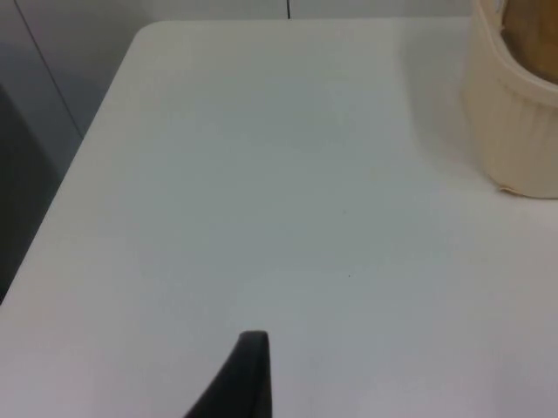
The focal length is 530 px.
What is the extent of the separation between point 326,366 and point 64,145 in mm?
790

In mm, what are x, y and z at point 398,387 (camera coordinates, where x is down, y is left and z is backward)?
(124, -86, -396)

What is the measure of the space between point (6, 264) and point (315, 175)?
877 millimetres

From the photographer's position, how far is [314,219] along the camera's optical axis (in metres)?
0.51

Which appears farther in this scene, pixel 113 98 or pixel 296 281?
pixel 113 98

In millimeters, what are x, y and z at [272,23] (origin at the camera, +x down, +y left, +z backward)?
(-276, 14, -757)

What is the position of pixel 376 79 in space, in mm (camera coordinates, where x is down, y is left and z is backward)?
(-169, -114, -652)

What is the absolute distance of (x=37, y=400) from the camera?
40.6 centimetres

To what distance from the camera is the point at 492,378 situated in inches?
15.59

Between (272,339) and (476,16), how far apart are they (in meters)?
0.36

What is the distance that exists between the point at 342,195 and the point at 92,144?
29.0 centimetres

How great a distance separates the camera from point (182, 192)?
54.4cm

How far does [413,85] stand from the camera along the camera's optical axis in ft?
2.09

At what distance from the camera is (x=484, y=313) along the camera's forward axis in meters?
0.43

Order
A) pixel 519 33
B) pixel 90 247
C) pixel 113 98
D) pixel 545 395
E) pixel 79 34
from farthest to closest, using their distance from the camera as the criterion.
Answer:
pixel 79 34
pixel 113 98
pixel 90 247
pixel 519 33
pixel 545 395

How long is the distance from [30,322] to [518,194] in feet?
1.49

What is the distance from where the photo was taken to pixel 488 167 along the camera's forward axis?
523 millimetres

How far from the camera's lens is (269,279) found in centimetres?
46.6

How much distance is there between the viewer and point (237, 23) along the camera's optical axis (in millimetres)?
764

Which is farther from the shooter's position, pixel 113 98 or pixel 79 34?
pixel 79 34

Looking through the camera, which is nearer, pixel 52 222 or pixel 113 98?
pixel 52 222

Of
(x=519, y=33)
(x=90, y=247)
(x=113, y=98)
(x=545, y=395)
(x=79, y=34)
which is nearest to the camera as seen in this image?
(x=545, y=395)

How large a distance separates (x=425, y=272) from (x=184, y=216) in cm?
23.3
